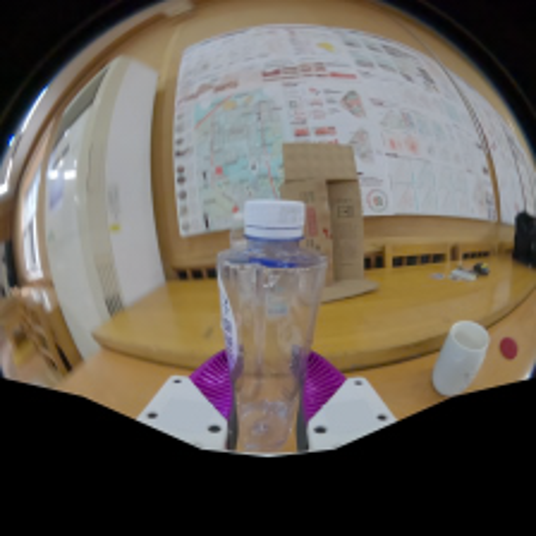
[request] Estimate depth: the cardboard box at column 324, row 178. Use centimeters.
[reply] about 49.7 cm
